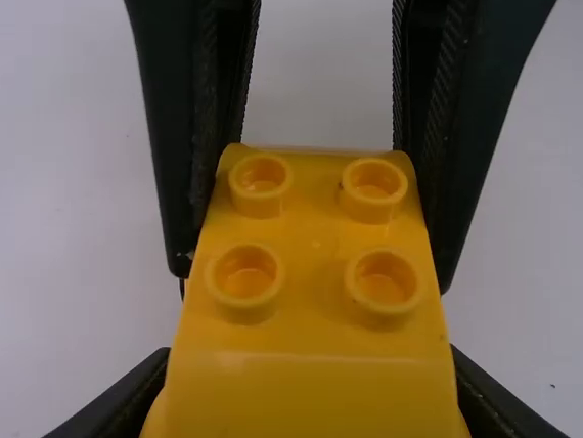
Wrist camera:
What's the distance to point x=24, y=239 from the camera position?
13.3 centimetres.
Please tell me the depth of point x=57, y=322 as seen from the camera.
11.5 centimetres.
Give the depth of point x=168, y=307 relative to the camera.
11.7 centimetres.
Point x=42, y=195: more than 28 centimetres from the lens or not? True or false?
False.
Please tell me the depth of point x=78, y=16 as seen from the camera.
22.8 centimetres.
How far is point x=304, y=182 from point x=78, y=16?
22.8 centimetres.
